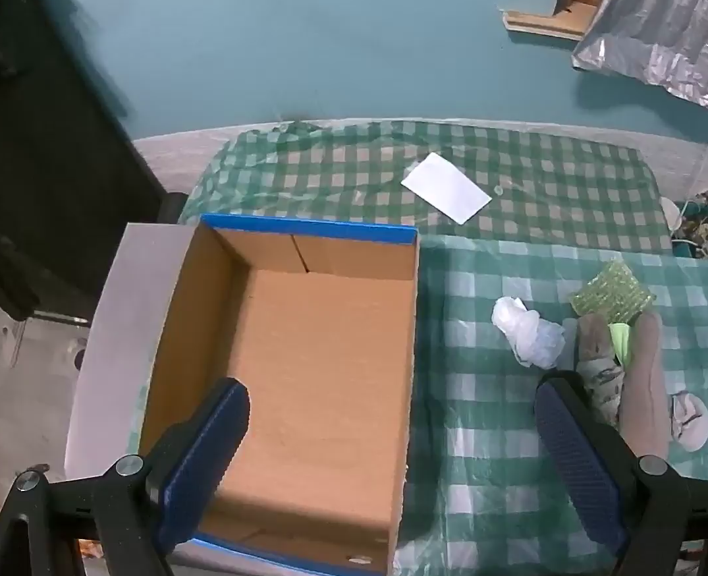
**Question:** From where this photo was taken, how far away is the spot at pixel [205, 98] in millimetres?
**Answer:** 892 mm.

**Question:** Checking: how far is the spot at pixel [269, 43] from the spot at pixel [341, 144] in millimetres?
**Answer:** 318 mm.

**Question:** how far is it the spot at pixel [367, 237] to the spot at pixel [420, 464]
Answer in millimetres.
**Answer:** 231 mm.

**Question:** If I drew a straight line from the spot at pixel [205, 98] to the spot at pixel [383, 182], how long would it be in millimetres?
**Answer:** 506 mm.

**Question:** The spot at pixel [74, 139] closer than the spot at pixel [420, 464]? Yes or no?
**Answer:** No.

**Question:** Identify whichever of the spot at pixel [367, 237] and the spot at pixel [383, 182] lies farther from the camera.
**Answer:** The spot at pixel [383, 182].

